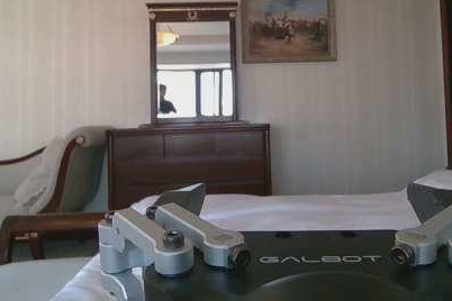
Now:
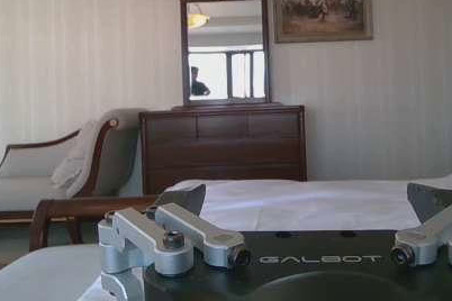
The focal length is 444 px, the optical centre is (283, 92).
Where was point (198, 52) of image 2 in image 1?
[167, 70]
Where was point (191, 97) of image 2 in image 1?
[159, 115]
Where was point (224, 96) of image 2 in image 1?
[192, 114]
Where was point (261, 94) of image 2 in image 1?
[229, 113]
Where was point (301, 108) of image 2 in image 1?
[267, 126]
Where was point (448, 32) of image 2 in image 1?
[407, 54]
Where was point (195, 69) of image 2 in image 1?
[163, 87]
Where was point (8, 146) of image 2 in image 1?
out of view
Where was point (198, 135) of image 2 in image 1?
[165, 152]
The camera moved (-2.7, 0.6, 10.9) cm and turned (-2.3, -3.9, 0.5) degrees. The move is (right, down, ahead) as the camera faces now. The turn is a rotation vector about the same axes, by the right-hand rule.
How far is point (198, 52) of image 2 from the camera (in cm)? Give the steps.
In image 1: (167, 70)
Lens distortion: small
Corrected for the turn = (167, 70) rotated by (2.3, 3.9, -0.5) degrees = (198, 53)
Disparity in y = 53 - 52 = 1 px, too small to triangulate
Estimated depth ≈ 351.0 cm
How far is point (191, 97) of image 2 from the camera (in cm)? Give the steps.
In image 1: (159, 115)
Lens distortion: small
Corrected for the turn = (159, 115) rotated by (2.3, 3.9, -0.5) degrees = (191, 98)
Disparity in y = 98 - 97 = 1 px, too small to triangulate
Estimated depth ≈ 350.1 cm
